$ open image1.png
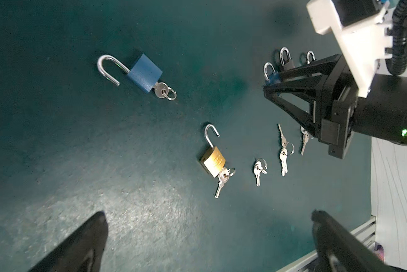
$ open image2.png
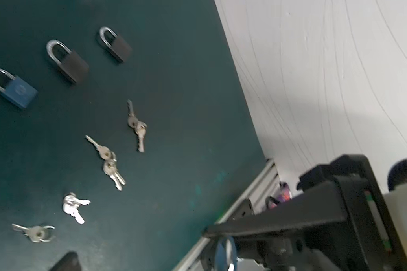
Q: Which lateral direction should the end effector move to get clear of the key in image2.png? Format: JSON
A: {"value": "right"}
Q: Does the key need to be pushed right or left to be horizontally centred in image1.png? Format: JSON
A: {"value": "left"}
